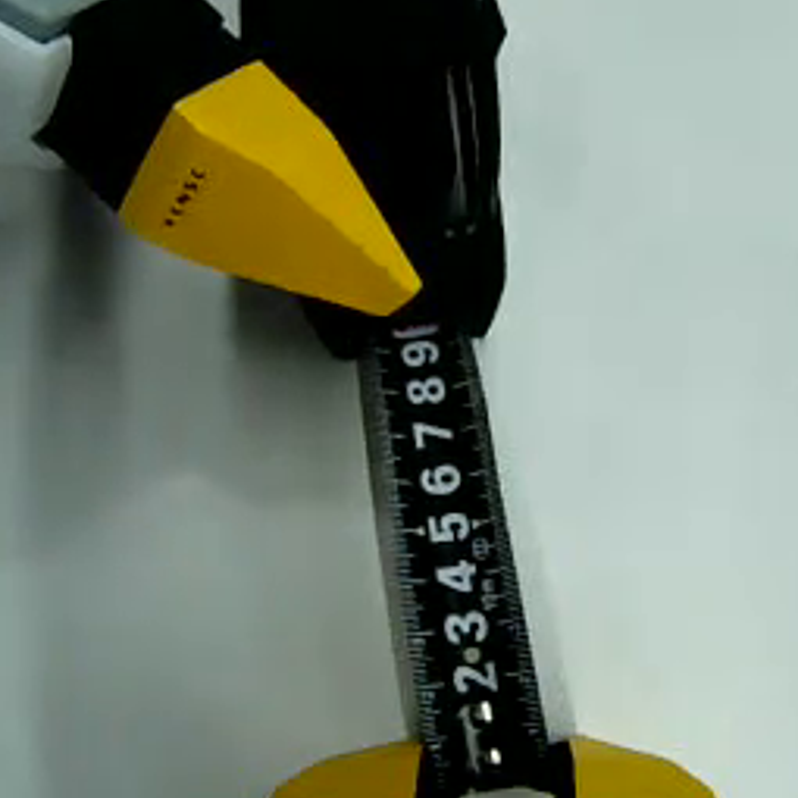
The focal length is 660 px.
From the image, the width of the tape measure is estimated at 25 mm.
